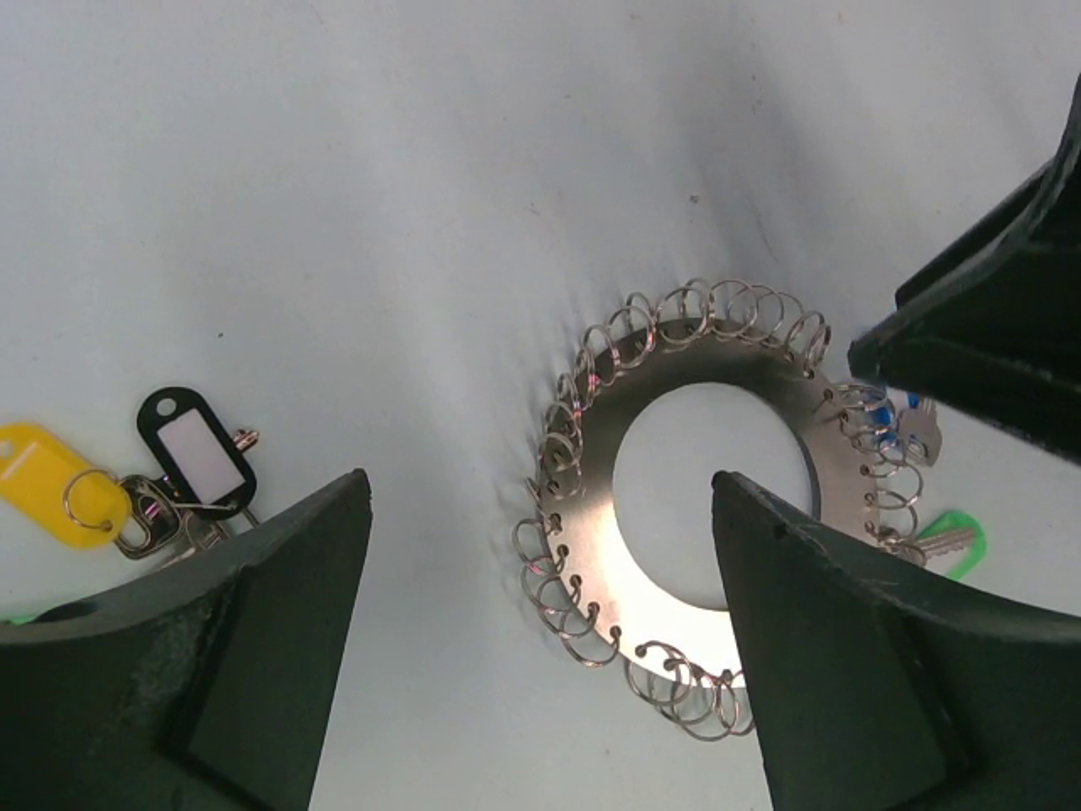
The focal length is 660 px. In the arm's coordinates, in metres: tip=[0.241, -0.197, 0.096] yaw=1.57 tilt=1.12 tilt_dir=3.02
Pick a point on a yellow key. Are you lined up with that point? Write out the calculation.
Yellow key: pixel (39, 465)
Where the gripper would land, going straight down: (482, 514)
Error right in the picture ≈ -0.137 m
Error up in the picture ≈ 0.013 m
Picture right, in the arm's axes = (cos(yaw), sin(yaw)) = (cos(1.57), sin(1.57)) = (0.001, 1.000)
Picture up, in the arm's axes = (-sin(yaw), cos(yaw)) = (-1.000, 0.001)
Move = error right × picture right + error up × picture up = -0.137 × (0.001, 1.000) + 0.013 × (-1.000, 0.001) = (-0.013, -0.137) m
Target = tip + move = (0.241, -0.197) + (-0.013, -0.137) = (0.228, -0.334) m
Length of the move = √((-0.013)² + (-0.137)²) = 0.138 m
Lined up (within 0.02 m)? 0.138 ≥ 0.02, so no
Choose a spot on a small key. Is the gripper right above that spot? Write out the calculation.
Small key: pixel (918, 426)
Where the gripper would land, going straight down: (482, 514)
Error right in the picture ≈ 0.187 m
Error up in the picture ≈ 0.038 m
Picture right, in the arm's axes = (cos(yaw), sin(yaw)) = (cos(1.57), sin(1.57)) = (0.001, 1.000)
Picture up, in the arm's axes = (-sin(yaw), cos(yaw)) = (-1.000, 0.001)
Move = error right × picture right + error up × picture up = 0.187 × (0.001, 1.000) + 0.038 × (-1.000, 0.001) = (-0.038, 0.187) m
Target = tip + move = (0.241, -0.197) + (-0.038, 0.187) = (0.203, -0.010) m
Length of the move = √((-0.038)² + 0.187²) = 0.191 m
Lined up (within 0.02 m)? 0.191 ≥ 0.02, so no
